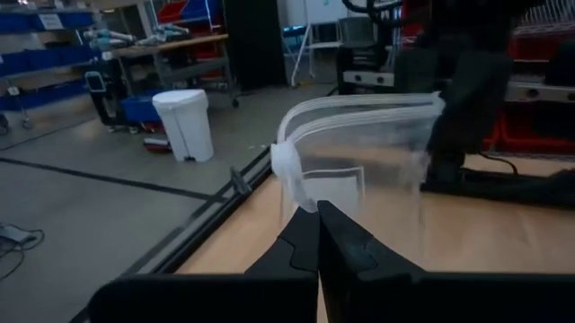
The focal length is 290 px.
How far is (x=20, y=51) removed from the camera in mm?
4092

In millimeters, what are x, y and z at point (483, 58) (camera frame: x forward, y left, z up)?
(185, -125, 68)

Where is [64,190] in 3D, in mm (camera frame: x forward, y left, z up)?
(2450, 1918, -228)

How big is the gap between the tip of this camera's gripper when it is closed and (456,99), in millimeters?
131

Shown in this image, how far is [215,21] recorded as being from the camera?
449.4cm

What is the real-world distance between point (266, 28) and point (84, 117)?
3121mm

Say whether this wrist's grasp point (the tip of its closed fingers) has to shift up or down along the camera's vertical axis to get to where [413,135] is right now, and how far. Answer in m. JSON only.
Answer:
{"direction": "up", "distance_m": 0.034}

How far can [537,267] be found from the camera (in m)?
0.37

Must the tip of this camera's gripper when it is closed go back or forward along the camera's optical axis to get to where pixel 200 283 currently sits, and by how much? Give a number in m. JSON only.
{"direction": "back", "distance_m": 0.075}

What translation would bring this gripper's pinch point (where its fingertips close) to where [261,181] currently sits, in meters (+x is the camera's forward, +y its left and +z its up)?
(0.536, 0.071, -0.020)

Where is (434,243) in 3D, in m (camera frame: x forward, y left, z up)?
(0.432, -0.217, -0.119)

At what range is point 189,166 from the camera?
261.0cm

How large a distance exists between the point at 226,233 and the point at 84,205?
2238 millimetres

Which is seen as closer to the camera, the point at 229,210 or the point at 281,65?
the point at 229,210

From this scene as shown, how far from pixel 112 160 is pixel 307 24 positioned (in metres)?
3.40

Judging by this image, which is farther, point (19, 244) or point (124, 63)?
point (124, 63)

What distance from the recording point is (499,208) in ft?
1.58

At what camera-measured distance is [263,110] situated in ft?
12.68

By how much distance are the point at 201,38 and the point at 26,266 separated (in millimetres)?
2819

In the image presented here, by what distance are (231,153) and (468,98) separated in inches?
104.80

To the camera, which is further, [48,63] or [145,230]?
[48,63]

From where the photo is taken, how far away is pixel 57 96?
4.52 metres

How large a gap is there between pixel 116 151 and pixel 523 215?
138.36 inches

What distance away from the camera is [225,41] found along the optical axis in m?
3.90

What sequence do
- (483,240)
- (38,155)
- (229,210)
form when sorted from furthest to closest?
(38,155) > (229,210) > (483,240)

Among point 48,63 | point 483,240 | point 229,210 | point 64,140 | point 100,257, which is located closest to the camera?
point 483,240

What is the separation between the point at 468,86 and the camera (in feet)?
0.60
